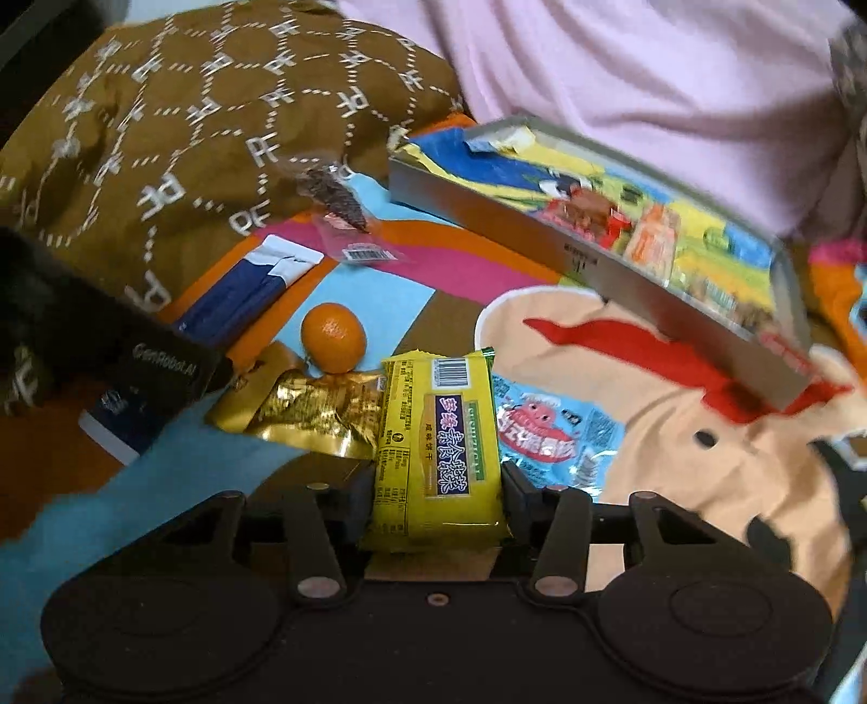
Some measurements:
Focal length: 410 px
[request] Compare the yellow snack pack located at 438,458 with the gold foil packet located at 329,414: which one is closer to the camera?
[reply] yellow snack pack
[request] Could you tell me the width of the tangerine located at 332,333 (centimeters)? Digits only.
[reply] 3.1
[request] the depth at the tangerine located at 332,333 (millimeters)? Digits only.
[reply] 191
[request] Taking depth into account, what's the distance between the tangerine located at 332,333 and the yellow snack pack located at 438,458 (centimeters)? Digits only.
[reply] 8.7
